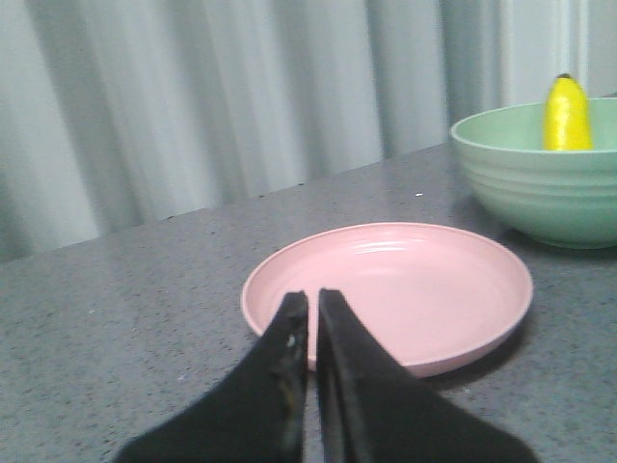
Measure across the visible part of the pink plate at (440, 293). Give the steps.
True size ≈ 19.1 cm
Edges: (244, 287), (527, 307)
Apparent size = √((527 - 244)² + (307 - 287)²) = 284 px
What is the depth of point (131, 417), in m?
0.283
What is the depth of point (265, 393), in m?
0.068
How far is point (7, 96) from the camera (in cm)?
54.3
